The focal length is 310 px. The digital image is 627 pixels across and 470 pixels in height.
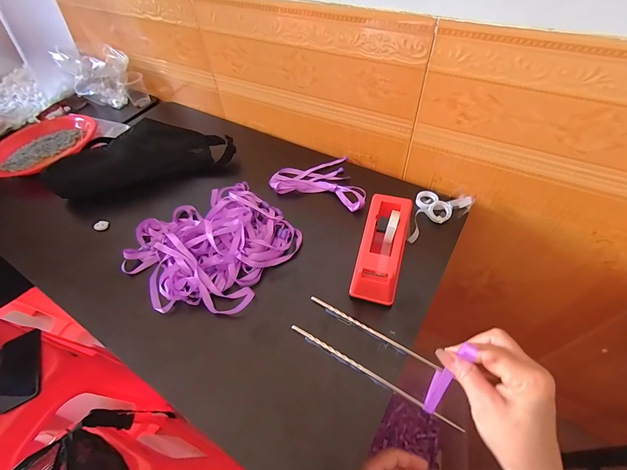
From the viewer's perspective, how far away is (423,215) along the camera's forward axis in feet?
1.717

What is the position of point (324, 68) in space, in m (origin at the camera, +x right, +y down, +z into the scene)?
(0.019, -0.292, 0.536)

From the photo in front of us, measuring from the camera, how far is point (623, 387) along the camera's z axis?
29.45 inches

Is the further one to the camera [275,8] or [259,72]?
[259,72]

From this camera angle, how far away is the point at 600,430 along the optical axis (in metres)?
0.825

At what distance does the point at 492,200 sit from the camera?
54.6 centimetres

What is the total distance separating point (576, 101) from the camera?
1.278 feet

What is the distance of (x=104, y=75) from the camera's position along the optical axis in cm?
84.3

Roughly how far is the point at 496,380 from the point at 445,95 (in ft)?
1.281

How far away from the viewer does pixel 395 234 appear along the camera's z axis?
16.59 inches

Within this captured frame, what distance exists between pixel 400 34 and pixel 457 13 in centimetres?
7.5

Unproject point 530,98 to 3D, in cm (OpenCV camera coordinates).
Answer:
(29.1, -18.4, 41.1)

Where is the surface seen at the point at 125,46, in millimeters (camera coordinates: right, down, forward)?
(-492, -493, 801)

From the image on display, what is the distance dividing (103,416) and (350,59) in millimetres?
843

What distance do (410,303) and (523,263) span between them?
12.56 inches

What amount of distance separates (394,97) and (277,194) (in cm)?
26.6

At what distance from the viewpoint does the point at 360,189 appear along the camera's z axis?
0.548m

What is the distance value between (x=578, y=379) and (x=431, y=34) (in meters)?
0.985

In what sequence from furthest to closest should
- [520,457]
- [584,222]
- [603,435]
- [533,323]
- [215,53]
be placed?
[603,435], [533,323], [215,53], [584,222], [520,457]

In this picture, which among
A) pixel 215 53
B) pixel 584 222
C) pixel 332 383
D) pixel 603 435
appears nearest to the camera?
pixel 332 383

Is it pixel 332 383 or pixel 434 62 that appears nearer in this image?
pixel 332 383

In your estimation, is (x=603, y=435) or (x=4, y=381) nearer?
(x=4, y=381)

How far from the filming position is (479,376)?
28.5 centimetres
